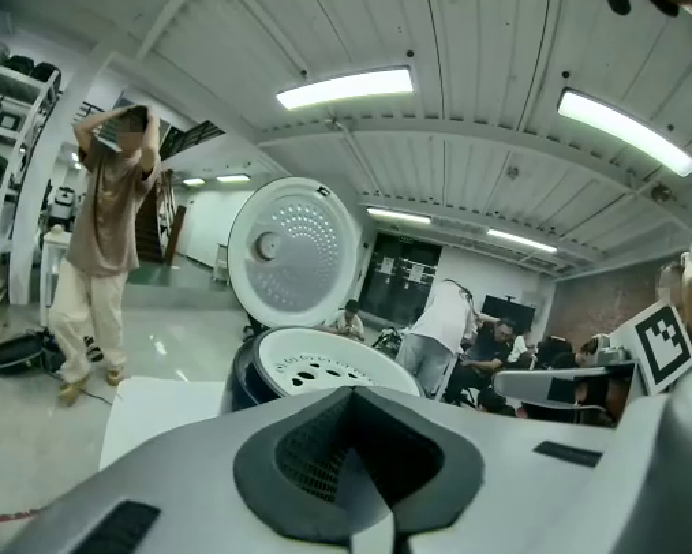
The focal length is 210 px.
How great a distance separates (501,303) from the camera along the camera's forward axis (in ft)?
12.94

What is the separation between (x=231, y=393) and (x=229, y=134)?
3.56m

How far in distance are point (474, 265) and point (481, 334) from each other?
2771 mm

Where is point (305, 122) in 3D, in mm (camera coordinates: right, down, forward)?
(-537, -2020, 2324)

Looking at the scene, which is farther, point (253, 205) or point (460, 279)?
point (460, 279)

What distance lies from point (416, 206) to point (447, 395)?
311.2cm

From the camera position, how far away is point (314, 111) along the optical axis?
208.2cm

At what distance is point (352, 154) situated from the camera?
2.84 m

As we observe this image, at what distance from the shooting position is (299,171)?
12.063 feet

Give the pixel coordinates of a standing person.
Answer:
[104,259]

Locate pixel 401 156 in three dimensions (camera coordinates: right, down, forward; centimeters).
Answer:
(75.0, -165.1, 254.3)

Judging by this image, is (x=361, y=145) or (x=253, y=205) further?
(x=361, y=145)

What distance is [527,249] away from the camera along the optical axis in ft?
11.31

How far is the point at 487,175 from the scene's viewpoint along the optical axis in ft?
7.21

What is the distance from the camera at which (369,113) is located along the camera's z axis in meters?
1.93

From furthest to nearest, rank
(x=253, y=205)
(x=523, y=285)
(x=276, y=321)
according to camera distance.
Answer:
(x=523, y=285)
(x=276, y=321)
(x=253, y=205)

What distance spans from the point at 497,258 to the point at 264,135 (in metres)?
5.13

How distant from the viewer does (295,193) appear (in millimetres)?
325
